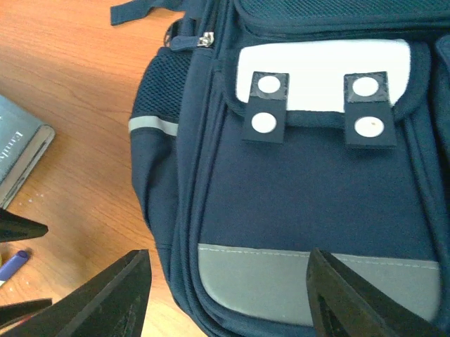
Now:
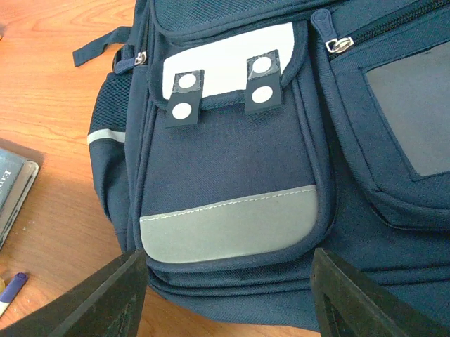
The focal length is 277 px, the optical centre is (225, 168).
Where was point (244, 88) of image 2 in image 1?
[341, 110]
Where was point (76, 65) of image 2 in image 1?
[112, 24]
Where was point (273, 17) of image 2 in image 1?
[383, 29]
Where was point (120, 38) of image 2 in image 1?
[170, 4]
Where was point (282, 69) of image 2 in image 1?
[393, 99]
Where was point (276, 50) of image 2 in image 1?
[385, 73]
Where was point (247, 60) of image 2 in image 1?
[346, 75]
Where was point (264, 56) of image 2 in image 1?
[368, 76]
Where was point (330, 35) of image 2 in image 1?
out of view
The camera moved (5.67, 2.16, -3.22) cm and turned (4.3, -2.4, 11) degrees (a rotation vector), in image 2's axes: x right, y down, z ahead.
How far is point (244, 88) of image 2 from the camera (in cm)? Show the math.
Match in image 1: (341, 110)
Lens distortion: small
Without the rotation = (341, 110) rotated by (-4.3, 2.4, -11) degrees = (342, 108)
Shift in x = 342 − 244 = 98 px
Pixels from centre = 342 − 225 = 117 px
Depth = (focal length × move right − pixels from centre × move ahead) ÷ shift = (277 × 5.67 − 117 × (-3.22)) ÷ 98 = (1570.59 − (-376.74)) ÷ 98 = 1947.33 ÷ 98 = 19.9 cm
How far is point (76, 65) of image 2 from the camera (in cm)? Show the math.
Match in image 1: (112, 24)
Lens distortion: small
Without the rotation = (112, 24) rotated by (-4.3, 2.4, -11) degrees = (107, 73)
Shift in x = 107 − 76 = 31 px
Pixels from centre = 107 − 225 = -118 px
Depth = (focal length × move right − pixels from centre × move ahead) ÷ shift = (277 × 5.67 − (-118) × (-3.22)) ÷ 31 = (1570.59 − 379.96) ÷ 31 = 1190.63 ÷ 31 = 38.4 cm
